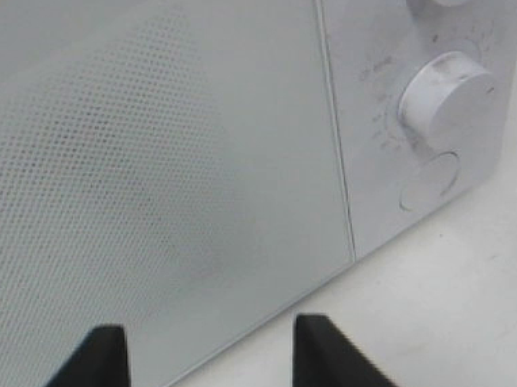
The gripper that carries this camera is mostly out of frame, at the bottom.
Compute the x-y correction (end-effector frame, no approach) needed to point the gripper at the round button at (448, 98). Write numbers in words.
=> right four inches / up one inch
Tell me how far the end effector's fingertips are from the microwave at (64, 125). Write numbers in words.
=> four inches
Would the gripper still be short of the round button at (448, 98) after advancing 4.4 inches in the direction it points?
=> yes
